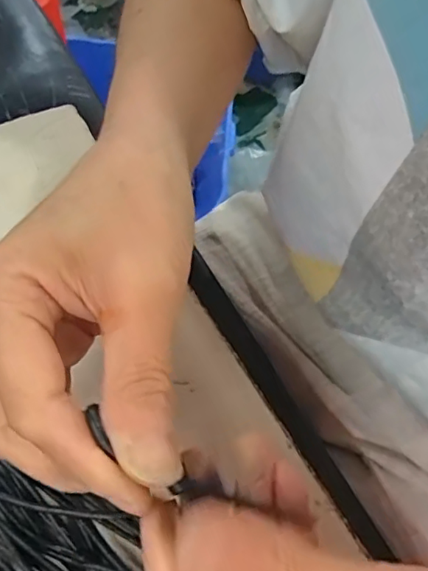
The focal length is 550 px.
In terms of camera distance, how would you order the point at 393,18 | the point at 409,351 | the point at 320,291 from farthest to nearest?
the point at 320,291
the point at 409,351
the point at 393,18

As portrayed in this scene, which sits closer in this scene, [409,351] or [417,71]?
[417,71]

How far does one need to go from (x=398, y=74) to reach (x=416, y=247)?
7.5 cm

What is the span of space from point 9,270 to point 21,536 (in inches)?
4.32

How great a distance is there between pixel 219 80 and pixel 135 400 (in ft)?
0.564

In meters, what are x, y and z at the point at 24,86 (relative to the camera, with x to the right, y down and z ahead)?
(-0.131, -0.136, 0.369)

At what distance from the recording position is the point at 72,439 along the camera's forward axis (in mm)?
142

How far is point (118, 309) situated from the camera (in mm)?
156

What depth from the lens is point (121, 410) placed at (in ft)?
0.492

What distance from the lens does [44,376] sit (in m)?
0.145

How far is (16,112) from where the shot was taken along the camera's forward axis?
0.358 metres

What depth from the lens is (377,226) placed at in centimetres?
26.6

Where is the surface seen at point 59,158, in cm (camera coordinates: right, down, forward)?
(-9.0, -7.3, 31.2)

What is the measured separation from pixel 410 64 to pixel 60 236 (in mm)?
162

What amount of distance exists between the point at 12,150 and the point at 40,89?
8.4cm

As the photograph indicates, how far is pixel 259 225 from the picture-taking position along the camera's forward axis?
0.416 m

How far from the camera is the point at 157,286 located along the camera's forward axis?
15.9 cm

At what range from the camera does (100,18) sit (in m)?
1.775

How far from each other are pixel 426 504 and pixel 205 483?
0.752 feet

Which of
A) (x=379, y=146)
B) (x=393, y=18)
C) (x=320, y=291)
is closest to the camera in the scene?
(x=393, y=18)

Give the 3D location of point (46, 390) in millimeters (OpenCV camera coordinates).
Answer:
(-45, 28, 144)

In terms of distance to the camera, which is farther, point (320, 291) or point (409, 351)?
point (320, 291)

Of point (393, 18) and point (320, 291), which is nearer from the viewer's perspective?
point (393, 18)
